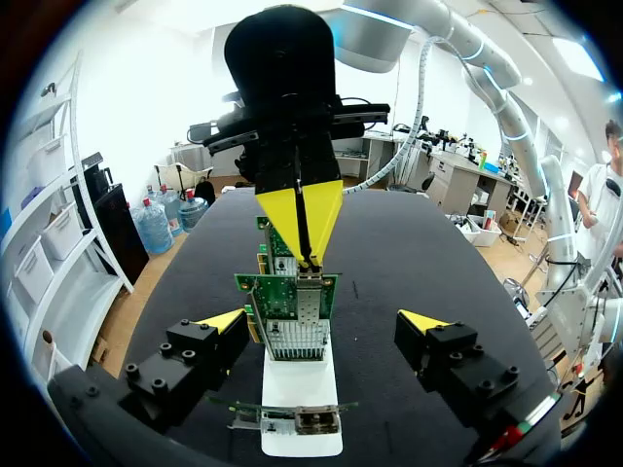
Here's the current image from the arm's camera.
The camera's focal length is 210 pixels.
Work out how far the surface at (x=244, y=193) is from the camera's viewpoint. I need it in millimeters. 588 millimeters
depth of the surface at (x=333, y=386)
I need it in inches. 7.2 inches
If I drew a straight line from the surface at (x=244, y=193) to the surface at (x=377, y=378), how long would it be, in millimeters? 581 millimeters
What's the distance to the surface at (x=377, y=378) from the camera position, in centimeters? 19.1 centimeters
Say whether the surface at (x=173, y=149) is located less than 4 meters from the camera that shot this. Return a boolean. true
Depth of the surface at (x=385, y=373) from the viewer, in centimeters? 19.7 centimeters
